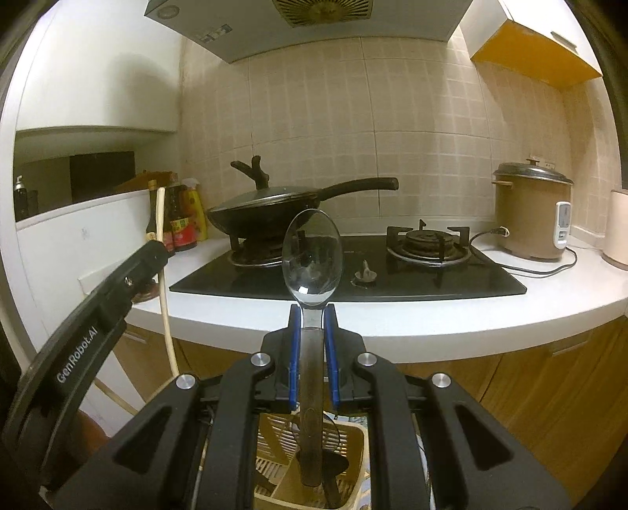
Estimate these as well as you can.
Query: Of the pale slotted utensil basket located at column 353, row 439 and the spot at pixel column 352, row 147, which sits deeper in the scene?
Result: The spot at pixel column 352, row 147.
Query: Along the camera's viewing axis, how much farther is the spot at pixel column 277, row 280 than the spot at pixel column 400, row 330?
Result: 18.6 centimetres.
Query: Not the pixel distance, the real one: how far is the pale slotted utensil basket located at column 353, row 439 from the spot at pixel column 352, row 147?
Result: 81.5 centimetres.
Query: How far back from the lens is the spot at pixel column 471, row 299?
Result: 32.8 centimetres.
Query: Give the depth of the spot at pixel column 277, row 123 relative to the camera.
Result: 78.5 centimetres.
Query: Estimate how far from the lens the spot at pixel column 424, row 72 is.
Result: 61.1 centimetres.
